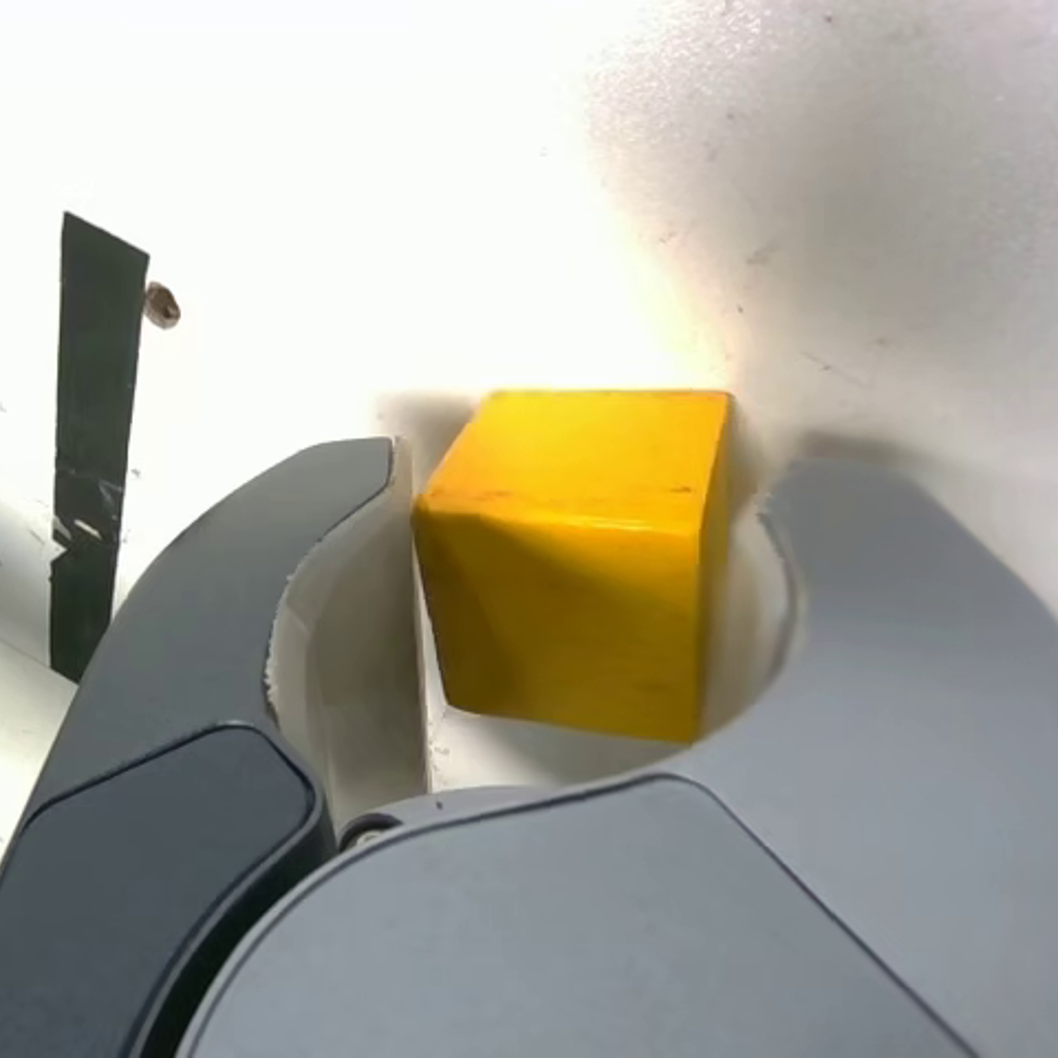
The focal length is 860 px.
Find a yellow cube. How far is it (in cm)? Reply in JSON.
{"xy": [585, 558], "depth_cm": 11.5}
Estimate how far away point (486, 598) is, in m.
0.12
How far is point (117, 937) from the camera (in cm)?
6.0
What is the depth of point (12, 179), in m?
0.17
